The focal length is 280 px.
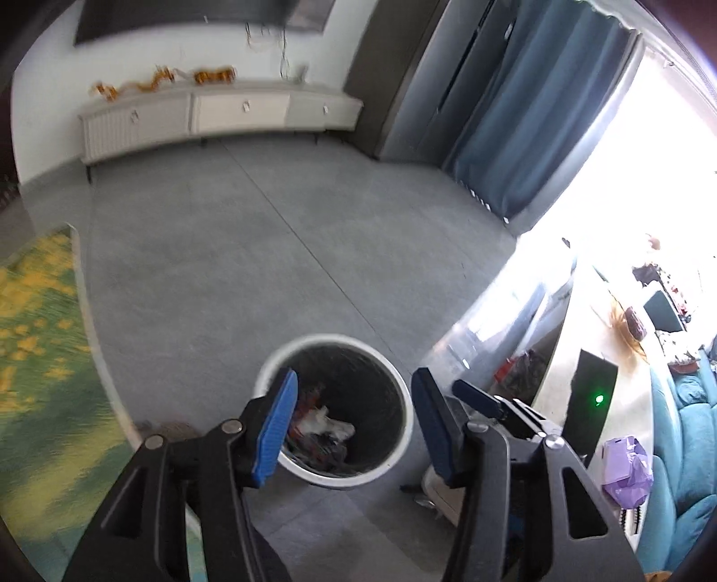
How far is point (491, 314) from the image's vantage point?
113.8 centimetres

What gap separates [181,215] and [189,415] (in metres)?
0.774

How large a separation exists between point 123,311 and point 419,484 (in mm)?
940

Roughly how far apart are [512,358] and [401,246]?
69.3 centimetres

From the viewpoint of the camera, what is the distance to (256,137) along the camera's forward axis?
60.44 inches

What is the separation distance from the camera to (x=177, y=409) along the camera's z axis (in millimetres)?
505

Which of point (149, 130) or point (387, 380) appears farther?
point (149, 130)

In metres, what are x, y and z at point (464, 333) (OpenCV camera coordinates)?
(0.423, 0.123, 0.996)

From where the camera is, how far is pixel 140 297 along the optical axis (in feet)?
2.065

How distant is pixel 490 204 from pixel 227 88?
2.123 meters

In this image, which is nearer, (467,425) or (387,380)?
(467,425)

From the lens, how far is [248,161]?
1290mm

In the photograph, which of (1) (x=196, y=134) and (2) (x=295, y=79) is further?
(2) (x=295, y=79)

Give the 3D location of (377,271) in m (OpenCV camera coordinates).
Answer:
(0.088, -0.116, 1.042)

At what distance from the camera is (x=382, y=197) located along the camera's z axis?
1457 millimetres

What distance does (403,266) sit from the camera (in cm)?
111.6

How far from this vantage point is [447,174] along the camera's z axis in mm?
2257

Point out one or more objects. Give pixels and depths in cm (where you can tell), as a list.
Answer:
- light table (627, 417)
- crumpled purple bag (627, 470)
- yellow-green cloth (41, 349)
- white round trash bin (405, 419): 41.6 cm
